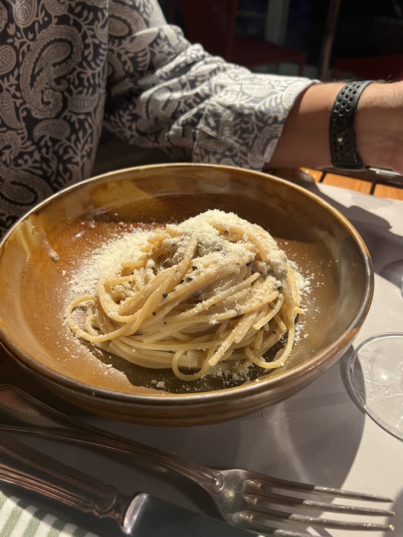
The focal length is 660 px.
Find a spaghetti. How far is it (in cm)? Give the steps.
Location: (196, 300)
Endpoints: (67, 322), (299, 281)
Size in pixels = √((299 − 67)² + (322 − 281)²) = 236 px
Physical size ≈ 12.3 cm
Depth = focal length × physical size ÷ size in pixels = 660 × 12.3 ÷ 236 = 34.4 cm
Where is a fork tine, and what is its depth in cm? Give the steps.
Location: (309, 521)
Endpoints: (242, 515), (393, 528)
Size in pixels = √((393 − 242)² + (528 − 515)²) = 152 px
Physical size ≈ 6.3 cm
Depth = focal length × physical size ÷ size in pixels = 660 × 6.3 ÷ 152 = 27.4 cm
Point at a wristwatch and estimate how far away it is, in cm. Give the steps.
Location: (346, 127)
Endpoints: (343, 169), (349, 82)
Size in pixels = √((349 − 343)² + (169 − 82)²) = 87 px
Physical size ≈ 5.9 cm
Depth = focal length × physical size ÷ size in pixels = 660 × 5.9 ÷ 87 = 44.8 cm
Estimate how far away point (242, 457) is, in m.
0.300
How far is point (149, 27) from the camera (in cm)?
49.5
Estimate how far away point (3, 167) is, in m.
0.439
